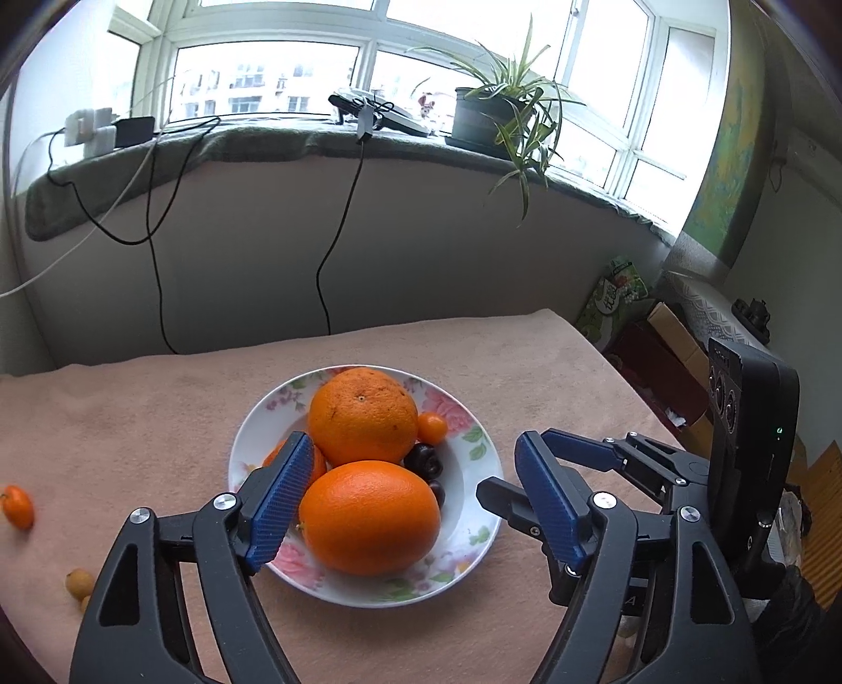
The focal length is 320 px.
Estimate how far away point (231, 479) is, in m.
0.16
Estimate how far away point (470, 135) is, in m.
0.44
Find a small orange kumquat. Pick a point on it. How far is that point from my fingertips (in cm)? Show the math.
Where the fingertips would meet: pixel (414, 434), depth: about 13.1 cm
Small orange kumquat: pixel (433, 428), depth: about 21.6 cm
Ahead = object depth - fingertip depth = 21.6 - 13.1 = 8.5 cm
Right of the fingertips: about 1.3 cm
Down from the fingertips: about 1.8 cm
Total distance = sqrt(ahead^2 + right^2 + down^2) = sqrt(8.5^2 + 1.3^2 + 1.8^2) = 8.8 cm
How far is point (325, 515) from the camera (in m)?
0.13
